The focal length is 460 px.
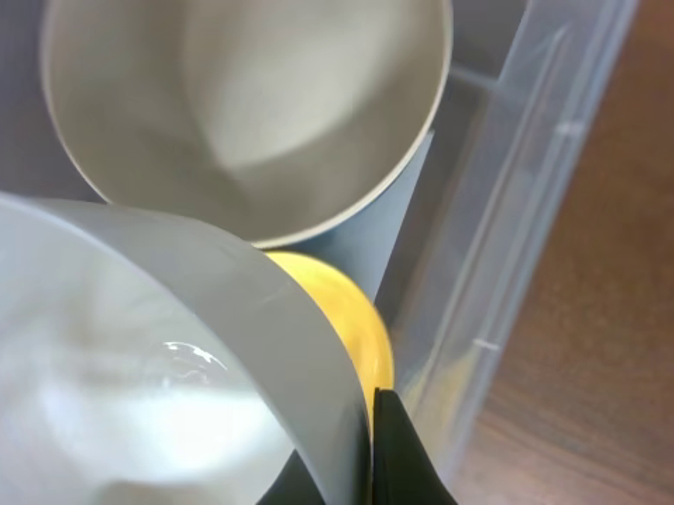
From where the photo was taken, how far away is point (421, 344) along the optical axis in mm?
293

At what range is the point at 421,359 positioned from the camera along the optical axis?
0.292 metres

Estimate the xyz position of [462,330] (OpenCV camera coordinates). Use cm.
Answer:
(8.1, 5.0, 29.1)

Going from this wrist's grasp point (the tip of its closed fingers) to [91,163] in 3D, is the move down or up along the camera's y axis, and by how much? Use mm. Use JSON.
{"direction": "up", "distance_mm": 80}

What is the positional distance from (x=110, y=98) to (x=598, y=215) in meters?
0.304

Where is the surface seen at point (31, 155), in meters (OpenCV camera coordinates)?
(-0.207, -0.066, 0.311)

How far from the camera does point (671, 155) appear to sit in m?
0.285

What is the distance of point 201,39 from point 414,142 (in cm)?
15.4

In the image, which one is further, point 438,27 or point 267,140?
point 267,140

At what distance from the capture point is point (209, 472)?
0.125m

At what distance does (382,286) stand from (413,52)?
0.140 meters

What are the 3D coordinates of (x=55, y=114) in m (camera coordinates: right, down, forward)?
(-0.141, -0.070, 0.231)

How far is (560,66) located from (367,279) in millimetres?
188

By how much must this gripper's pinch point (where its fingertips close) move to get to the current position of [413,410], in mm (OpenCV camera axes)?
(47, 67, 197)

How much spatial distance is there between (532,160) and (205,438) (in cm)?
25.7

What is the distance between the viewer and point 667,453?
11.06 inches

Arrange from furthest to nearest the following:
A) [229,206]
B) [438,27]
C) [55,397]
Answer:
[229,206], [438,27], [55,397]

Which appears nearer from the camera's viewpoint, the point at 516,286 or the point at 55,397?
the point at 55,397

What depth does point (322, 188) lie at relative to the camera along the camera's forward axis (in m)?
0.247

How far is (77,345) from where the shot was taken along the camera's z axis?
118mm

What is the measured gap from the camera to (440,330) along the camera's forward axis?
0.958 feet

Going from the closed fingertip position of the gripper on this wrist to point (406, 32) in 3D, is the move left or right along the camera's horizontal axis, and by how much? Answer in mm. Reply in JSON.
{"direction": "right", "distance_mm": 36}

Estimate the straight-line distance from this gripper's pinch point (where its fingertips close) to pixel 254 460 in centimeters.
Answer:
4.1

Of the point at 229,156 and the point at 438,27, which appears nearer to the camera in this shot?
the point at 438,27

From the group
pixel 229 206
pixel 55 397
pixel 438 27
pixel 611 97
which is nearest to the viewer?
pixel 55 397

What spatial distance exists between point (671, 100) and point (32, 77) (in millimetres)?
424

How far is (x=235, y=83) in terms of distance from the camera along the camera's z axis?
272 mm
